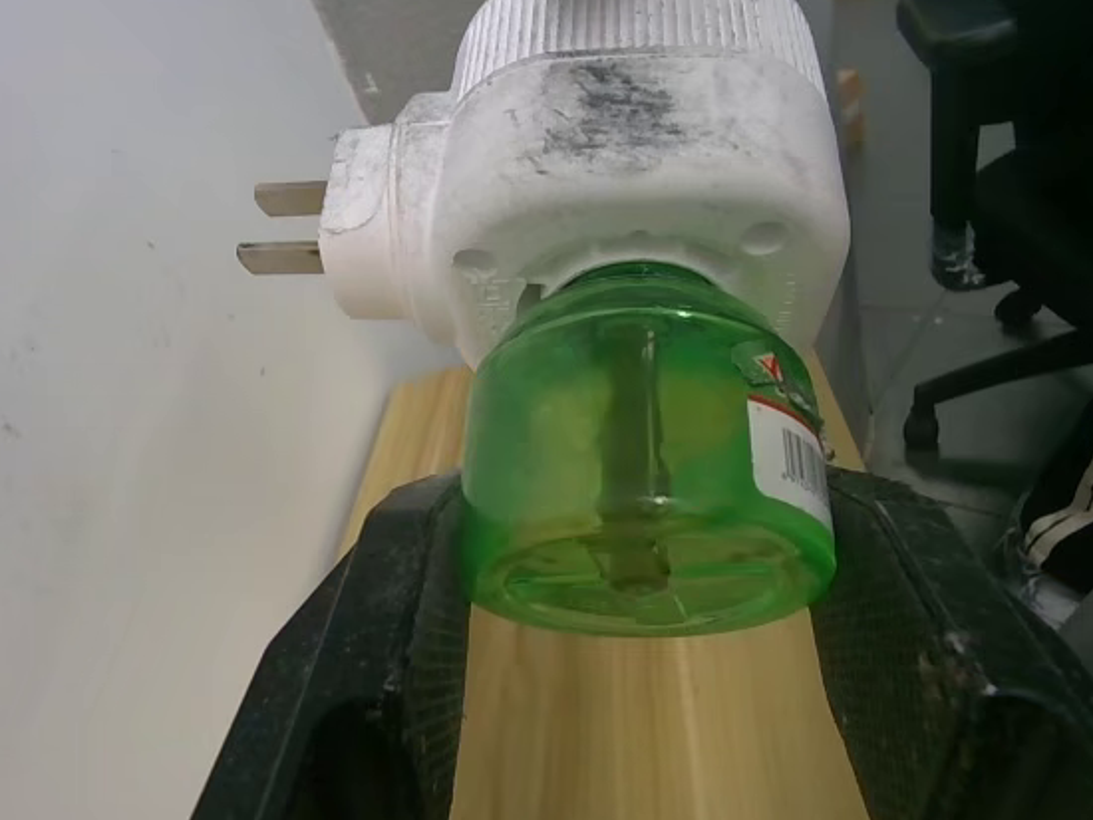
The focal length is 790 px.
Could you tell me whether the green liquid bottle would fit into a gap 2.3 centimetres wide? no
